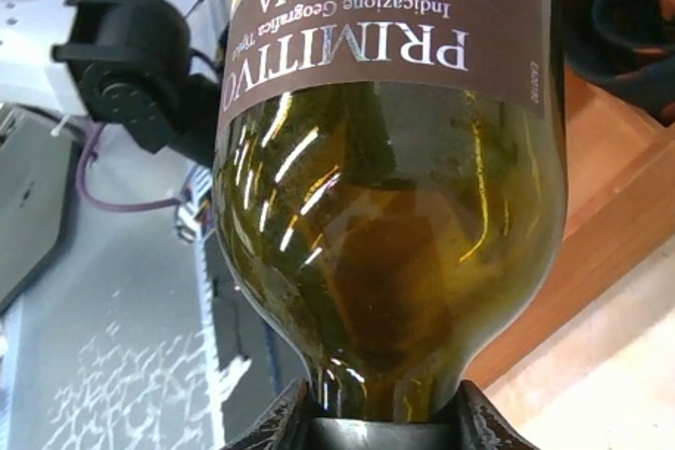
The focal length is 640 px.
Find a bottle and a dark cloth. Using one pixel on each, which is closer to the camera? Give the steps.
Bottle: pixel (389, 167), depth ≈ 10.2 cm
Dark cloth: pixel (672, 8), depth ≈ 24.8 cm
Depths: 10.2 < 24.8
Closer: bottle
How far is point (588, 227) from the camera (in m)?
0.245
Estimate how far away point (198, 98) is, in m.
0.466
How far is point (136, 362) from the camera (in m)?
0.537
